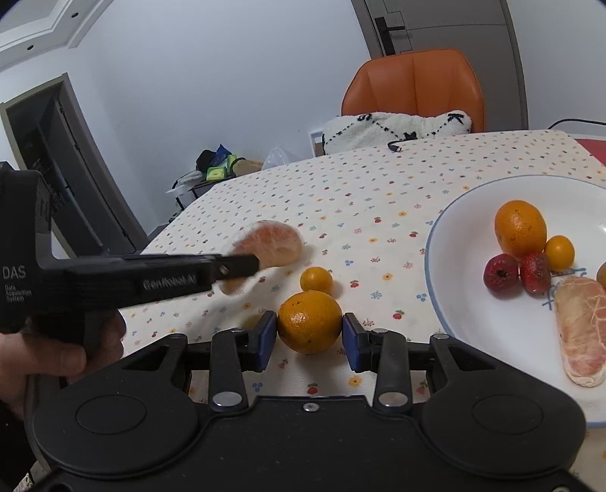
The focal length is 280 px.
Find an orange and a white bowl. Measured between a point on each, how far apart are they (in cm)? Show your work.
Orange: at (310, 316), depth ≈ 13.5 cm
White bowl: at (516, 328), depth ≈ 13.0 cm
Difference in the image plane ≈ 12.2 cm
Depth difference = 13.5 - 13.0 = 0.5 cm
Distance = √(difference in the image plane² + depth difference²) = √(12.2² + 0.5²) = 12.2 cm
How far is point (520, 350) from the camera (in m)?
0.12
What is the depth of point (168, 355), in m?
0.07
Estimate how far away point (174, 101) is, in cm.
171.7
